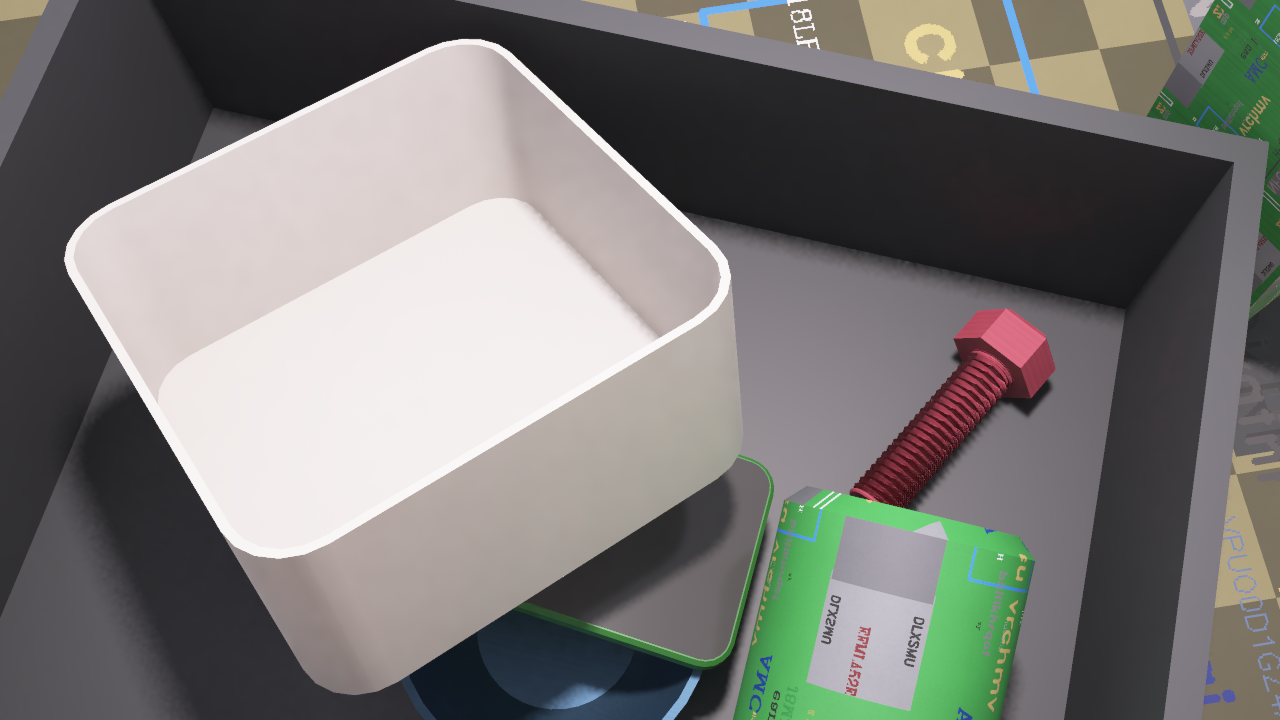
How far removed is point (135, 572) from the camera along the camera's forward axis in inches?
21.00

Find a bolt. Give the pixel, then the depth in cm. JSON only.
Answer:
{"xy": [961, 403], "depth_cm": 52.5}

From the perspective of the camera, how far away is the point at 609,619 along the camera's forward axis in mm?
475

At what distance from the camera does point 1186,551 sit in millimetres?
409

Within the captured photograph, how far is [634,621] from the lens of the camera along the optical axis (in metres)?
0.476

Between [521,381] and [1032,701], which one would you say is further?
[1032,701]

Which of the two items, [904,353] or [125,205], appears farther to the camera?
[904,353]

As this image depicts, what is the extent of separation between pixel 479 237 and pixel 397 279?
3.4 centimetres

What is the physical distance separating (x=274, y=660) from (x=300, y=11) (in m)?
0.233

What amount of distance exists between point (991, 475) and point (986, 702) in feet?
0.434

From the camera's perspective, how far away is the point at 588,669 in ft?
1.683

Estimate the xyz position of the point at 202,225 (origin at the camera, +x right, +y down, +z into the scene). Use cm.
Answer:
(-14.2, -4.4, 47.0)

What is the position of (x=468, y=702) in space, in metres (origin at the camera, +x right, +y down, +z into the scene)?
(-0.059, 0.119, 0.500)

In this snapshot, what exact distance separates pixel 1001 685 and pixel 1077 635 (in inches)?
3.87

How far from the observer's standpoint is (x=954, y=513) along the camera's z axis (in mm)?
535

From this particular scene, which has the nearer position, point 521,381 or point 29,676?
point 521,381

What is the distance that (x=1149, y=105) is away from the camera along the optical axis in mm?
599

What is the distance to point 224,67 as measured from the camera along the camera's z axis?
56.9cm
